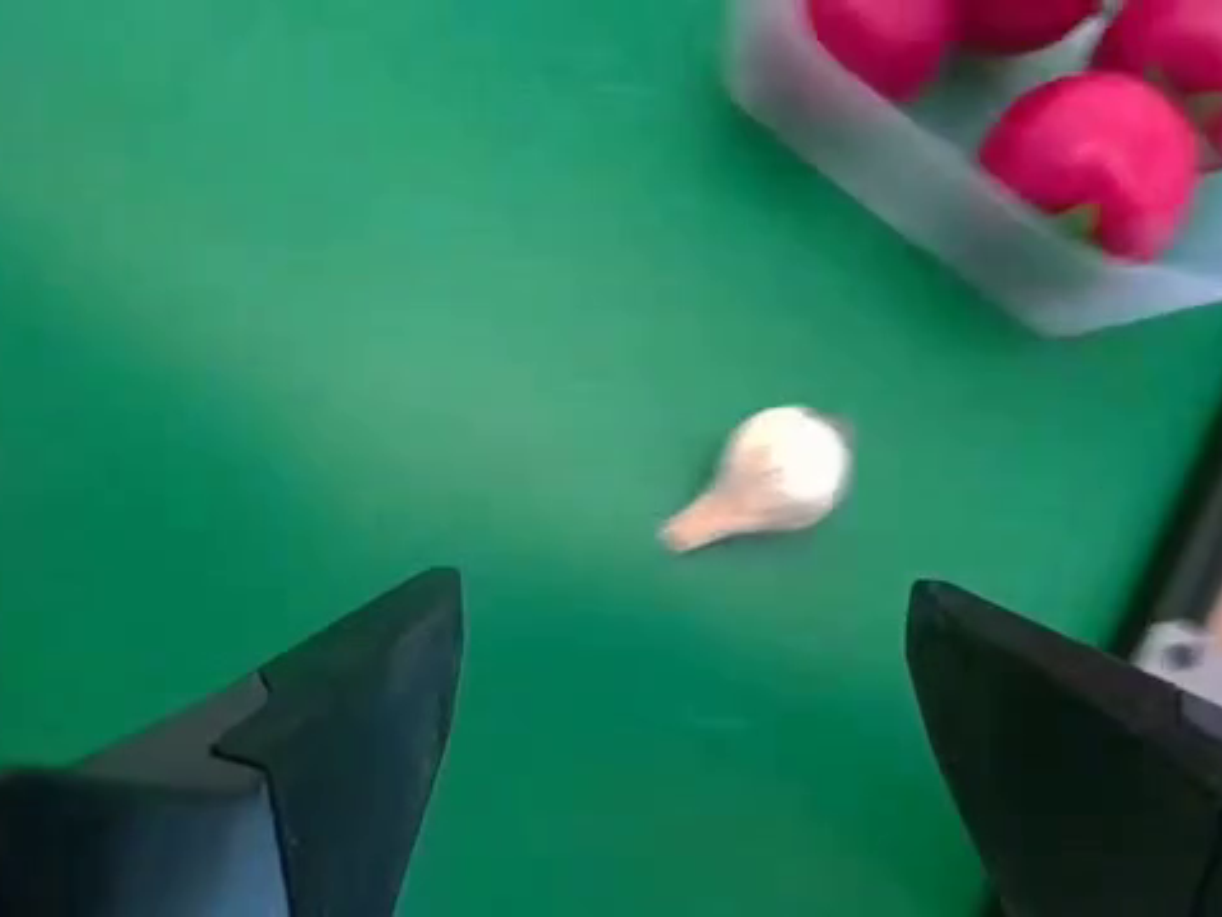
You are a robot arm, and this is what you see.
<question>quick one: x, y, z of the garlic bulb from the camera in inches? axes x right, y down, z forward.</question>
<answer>(2.0, 0.4, 10.4)</answer>
